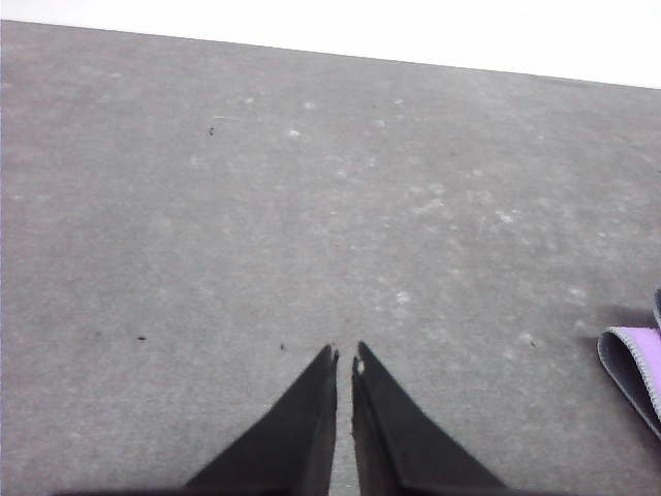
the point at (467, 438) distance from viewpoint: 22.8 cm
closest between the point at (193, 412) and the point at (321, 317): the point at (193, 412)
3D dist the point at (336, 39) to the point at (321, 317): 53.2 cm
distant one of the point at (388, 98), the point at (289, 264): the point at (388, 98)
the point at (388, 98) to the point at (289, 264) dist: 34.3 cm
d(the point at (265, 363), the point at (467, 438)): 10.7 cm
the point at (336, 39) distance to camera: 68.4 cm
